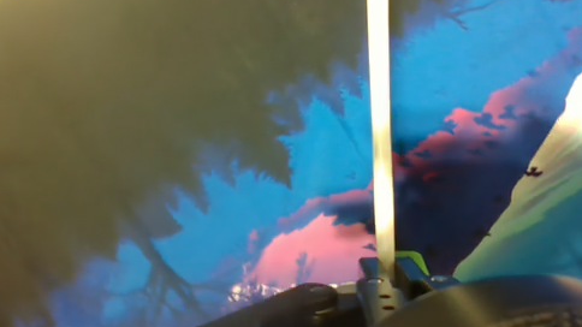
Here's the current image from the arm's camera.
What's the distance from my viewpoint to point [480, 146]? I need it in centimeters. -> 53.2 centimeters from the camera.
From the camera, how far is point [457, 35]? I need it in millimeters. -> It's about 517 millimeters away.
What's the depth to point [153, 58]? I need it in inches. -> Approximately 20.8 inches.
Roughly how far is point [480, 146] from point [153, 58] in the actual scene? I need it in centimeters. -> Roughly 33.2 centimeters.
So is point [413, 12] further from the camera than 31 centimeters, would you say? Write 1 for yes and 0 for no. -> 1
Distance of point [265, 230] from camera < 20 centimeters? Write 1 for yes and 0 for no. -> 0
